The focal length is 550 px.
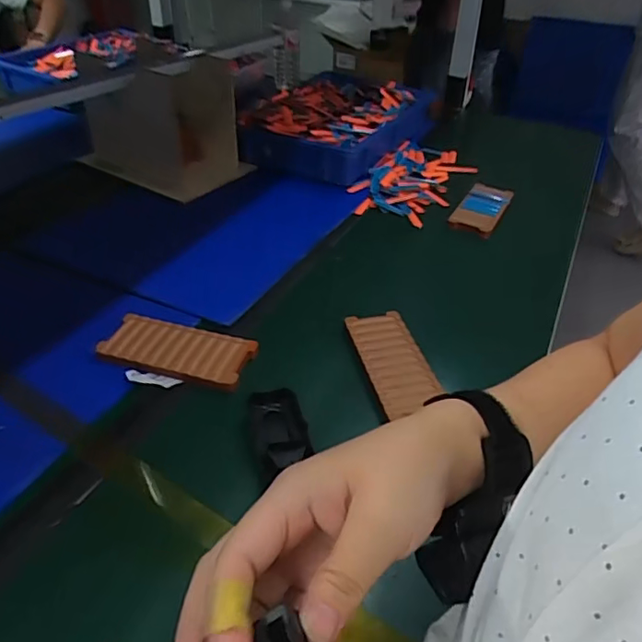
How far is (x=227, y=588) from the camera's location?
8.07 inches

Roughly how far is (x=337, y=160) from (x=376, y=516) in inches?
34.99

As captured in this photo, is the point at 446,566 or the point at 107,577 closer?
the point at 446,566

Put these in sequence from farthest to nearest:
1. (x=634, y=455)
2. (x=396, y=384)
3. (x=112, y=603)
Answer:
(x=396, y=384) > (x=112, y=603) > (x=634, y=455)

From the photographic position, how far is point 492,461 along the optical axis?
0.282 m

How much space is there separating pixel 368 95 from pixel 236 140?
0.358m

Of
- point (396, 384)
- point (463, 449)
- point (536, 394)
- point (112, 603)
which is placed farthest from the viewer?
point (396, 384)

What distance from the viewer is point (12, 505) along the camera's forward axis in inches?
19.32

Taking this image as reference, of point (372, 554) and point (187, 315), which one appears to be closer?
point (372, 554)

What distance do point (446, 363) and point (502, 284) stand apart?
34.4 cm

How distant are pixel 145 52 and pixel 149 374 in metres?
0.833

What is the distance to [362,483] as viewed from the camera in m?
0.231

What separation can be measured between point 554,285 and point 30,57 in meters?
1.837

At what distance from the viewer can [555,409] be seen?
0.311 meters

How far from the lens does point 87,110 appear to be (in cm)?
107.5

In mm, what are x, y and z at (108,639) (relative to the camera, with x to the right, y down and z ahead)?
(-178, 266, 471)

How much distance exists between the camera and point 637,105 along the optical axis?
2136 mm

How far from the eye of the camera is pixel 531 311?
6.376ft

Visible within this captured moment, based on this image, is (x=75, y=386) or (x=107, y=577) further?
(x=75, y=386)

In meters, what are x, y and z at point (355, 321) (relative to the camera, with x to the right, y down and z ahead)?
(0.044, -0.001, 0.702)

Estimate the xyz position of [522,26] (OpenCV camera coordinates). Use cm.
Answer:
(92.3, -134.9, 243.0)

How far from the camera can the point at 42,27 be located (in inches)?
76.02

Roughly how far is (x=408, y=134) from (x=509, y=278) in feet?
2.661
